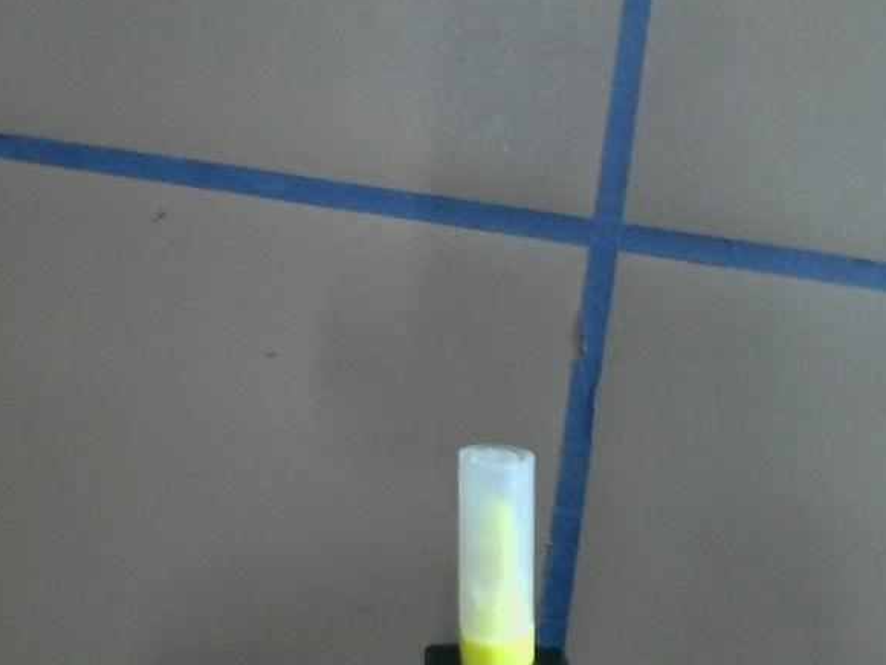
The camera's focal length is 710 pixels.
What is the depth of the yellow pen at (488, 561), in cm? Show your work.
Actual span ≈ 1.5 cm
Opposite edges: (459, 561), (533, 561)
Span in the image = 533 - 459 = 74 px
Depth = focal length * actual span / span in the image = 710 * 1.5 / 74 = 14.4 cm
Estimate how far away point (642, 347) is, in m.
0.24
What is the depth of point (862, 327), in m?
0.24
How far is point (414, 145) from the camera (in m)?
0.26
